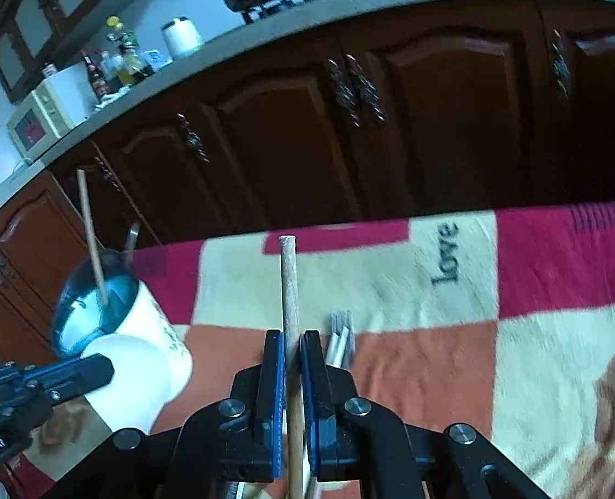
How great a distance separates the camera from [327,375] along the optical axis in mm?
94

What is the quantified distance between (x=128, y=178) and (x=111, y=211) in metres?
0.23

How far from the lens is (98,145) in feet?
2.88

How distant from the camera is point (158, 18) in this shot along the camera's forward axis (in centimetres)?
105.3

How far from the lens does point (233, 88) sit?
0.66 metres

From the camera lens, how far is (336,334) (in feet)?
1.00

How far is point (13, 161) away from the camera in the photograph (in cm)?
121.1

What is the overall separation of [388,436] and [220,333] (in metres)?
0.33

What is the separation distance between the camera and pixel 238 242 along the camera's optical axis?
395 millimetres

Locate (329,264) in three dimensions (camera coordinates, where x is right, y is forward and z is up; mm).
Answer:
(22, 339, -15)

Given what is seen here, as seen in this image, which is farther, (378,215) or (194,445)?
(378,215)

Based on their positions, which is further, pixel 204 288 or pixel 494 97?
pixel 494 97

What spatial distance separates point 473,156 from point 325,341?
530 millimetres

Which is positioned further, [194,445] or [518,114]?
[518,114]

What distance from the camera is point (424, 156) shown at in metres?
0.66

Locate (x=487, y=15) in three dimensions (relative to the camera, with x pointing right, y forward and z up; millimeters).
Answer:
(322, 419, 407)

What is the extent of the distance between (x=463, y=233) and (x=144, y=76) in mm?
1057
